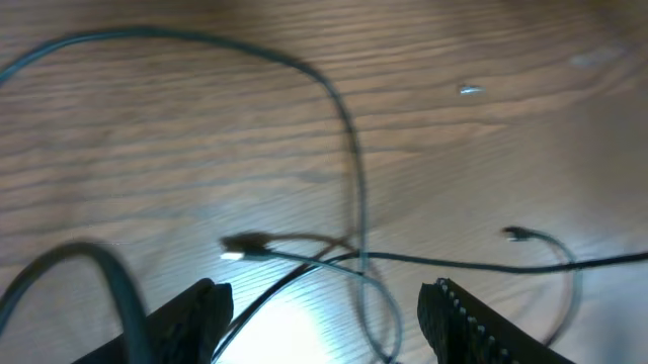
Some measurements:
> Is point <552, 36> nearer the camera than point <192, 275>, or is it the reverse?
Point <192, 275>.
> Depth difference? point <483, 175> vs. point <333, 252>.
0.046 m.
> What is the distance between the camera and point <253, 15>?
0.226 m.
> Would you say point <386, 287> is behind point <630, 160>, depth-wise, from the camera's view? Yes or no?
No.
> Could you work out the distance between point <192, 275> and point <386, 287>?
0.157 m.
